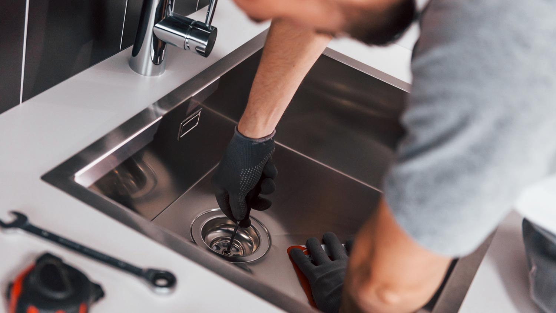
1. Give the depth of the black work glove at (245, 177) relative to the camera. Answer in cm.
Somewhere near 103.1 cm.
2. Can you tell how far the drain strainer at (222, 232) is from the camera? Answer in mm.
Its depth is about 1094 mm.
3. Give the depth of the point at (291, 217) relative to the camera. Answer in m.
Close to 1.116 m.
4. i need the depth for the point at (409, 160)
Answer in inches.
Depth: 26.2 in.
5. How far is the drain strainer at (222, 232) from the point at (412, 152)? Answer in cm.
Looks like 48.3 cm.
